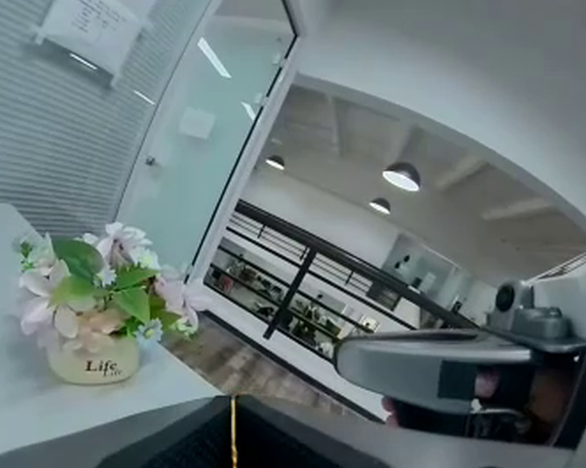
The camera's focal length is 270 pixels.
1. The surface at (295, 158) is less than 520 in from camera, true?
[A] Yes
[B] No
[A] Yes
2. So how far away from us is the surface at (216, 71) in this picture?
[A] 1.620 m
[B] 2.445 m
[A] 1.620 m
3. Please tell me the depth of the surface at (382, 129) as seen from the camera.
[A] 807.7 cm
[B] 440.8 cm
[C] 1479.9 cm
[B] 440.8 cm
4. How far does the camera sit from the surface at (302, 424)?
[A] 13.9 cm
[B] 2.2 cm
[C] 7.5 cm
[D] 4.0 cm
[C] 7.5 cm
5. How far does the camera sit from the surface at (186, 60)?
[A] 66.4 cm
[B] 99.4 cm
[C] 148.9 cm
[B] 99.4 cm
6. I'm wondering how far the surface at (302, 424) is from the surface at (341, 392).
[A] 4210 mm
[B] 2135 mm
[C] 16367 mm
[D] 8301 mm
[B] 2135 mm
